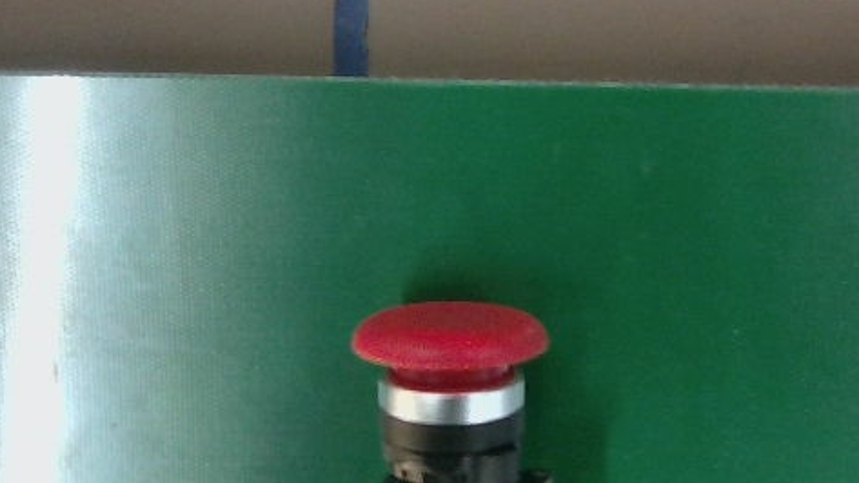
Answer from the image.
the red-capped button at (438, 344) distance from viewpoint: 16.8 centimetres
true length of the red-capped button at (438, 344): 4.0 centimetres
